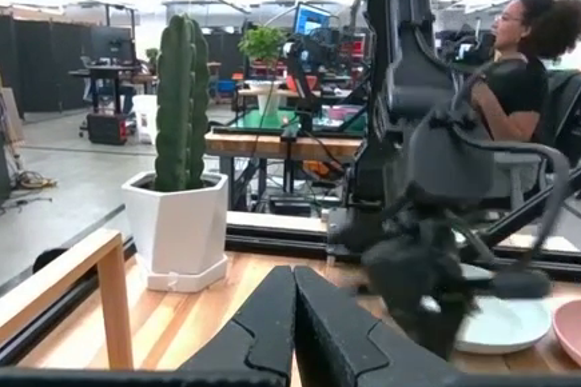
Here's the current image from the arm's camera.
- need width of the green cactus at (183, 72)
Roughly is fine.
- Approximately 6 centimetres.
